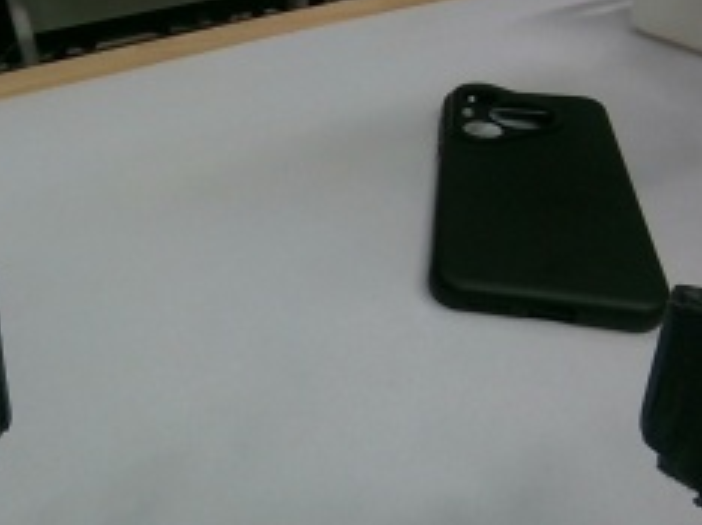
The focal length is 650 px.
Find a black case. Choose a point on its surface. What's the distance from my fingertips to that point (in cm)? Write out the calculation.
Where the fingertips would meet: at (319, 326), depth ≈ 11.4 cm
Black case: at (541, 205), depth ≈ 25.1 cm
Forward = object depth - fingertip depth = 25.1 - 11.4 = 13.7 cm
Right of the fingertips ≈ 9.8 cm
Down from the fingertips ≈ -3.7 cm
Total distance = sqrt(forward^2 + right^2 + down^2) = sqrt(13.7^2 + 9.8^2 + (-3.7)^2) = 17.2 cm
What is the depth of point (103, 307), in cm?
23.1
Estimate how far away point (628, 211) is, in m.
0.25
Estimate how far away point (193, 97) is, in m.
0.36
